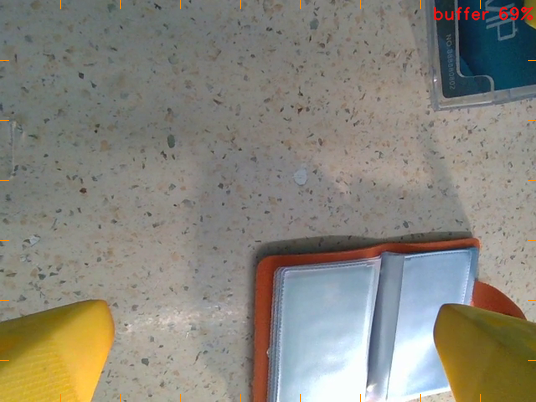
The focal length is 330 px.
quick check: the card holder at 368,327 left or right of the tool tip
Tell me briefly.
My answer: right.
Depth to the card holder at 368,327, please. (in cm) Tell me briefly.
Somewhere near 17.7 centimetres.
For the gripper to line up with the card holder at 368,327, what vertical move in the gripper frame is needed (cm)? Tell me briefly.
Moving 6.9 centimetres down aligns it.
